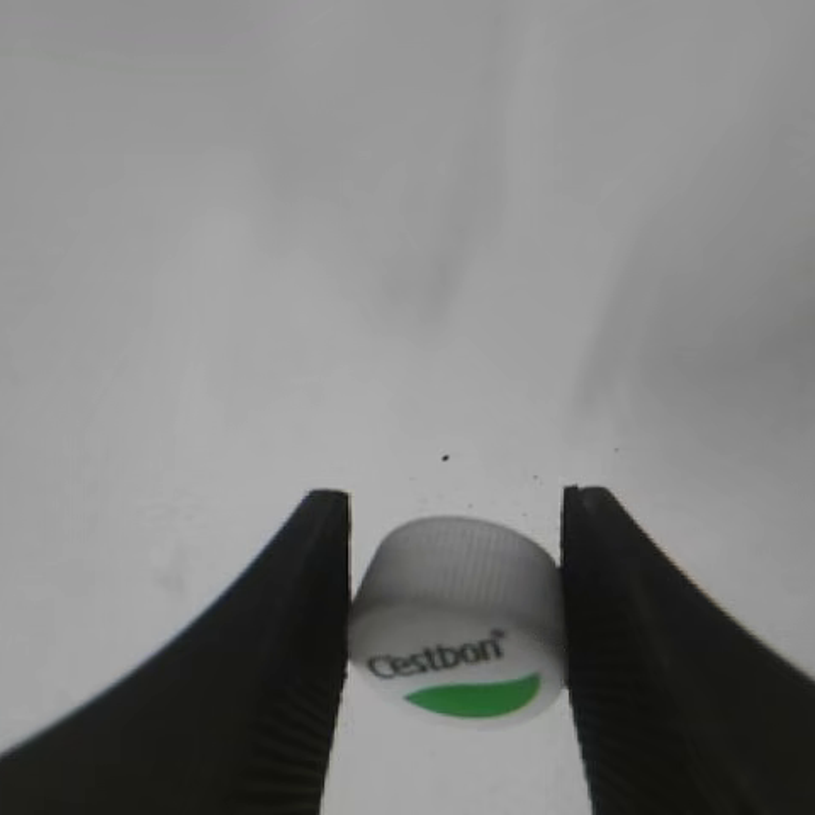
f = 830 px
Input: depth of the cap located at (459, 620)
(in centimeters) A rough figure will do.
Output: Around 10 centimeters.
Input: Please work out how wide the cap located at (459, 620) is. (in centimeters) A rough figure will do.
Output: Probably around 3 centimeters.
